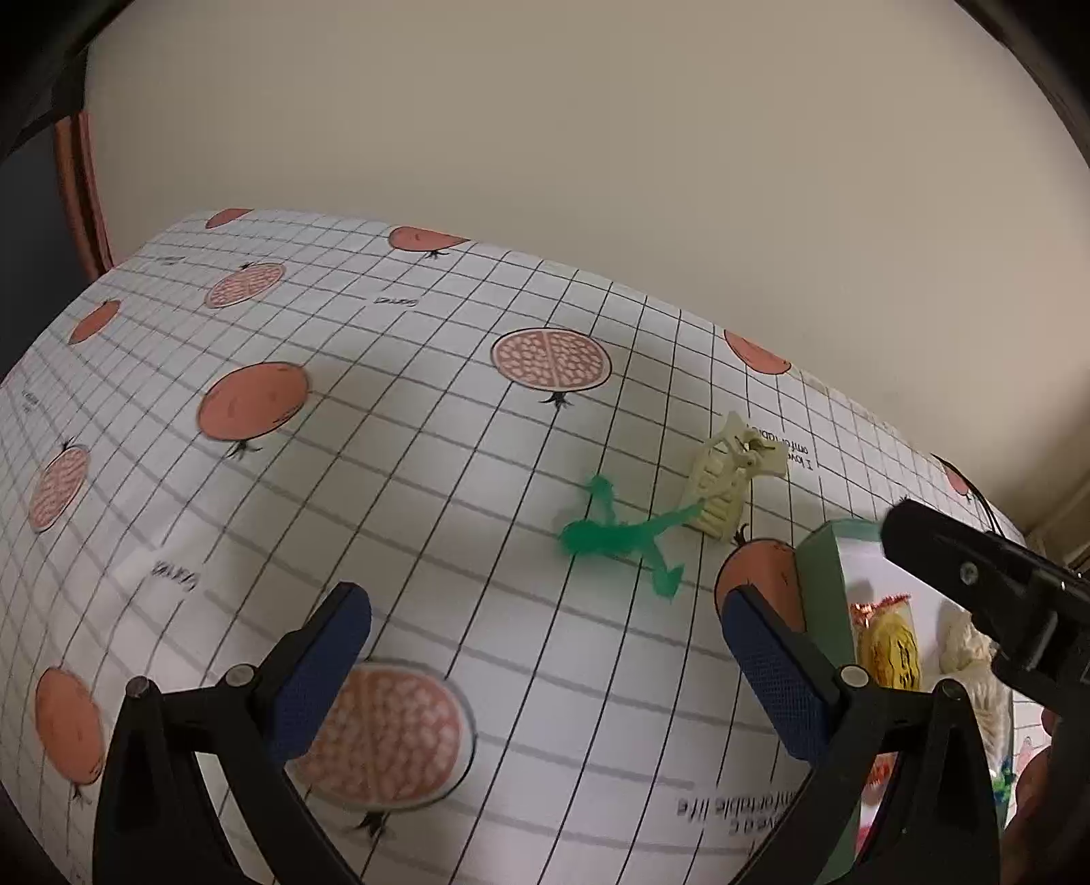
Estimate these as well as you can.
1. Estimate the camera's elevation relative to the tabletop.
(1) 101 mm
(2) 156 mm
(2) 156 mm
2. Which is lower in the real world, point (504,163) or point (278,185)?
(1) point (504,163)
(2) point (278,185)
(2) point (278,185)
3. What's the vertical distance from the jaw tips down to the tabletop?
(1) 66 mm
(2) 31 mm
(2) 31 mm
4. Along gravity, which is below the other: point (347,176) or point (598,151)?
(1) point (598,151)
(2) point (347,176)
(2) point (347,176)
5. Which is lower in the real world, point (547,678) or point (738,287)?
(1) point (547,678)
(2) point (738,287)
(1) point (547,678)
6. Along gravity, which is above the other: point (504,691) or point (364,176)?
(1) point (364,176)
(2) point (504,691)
(1) point (364,176)
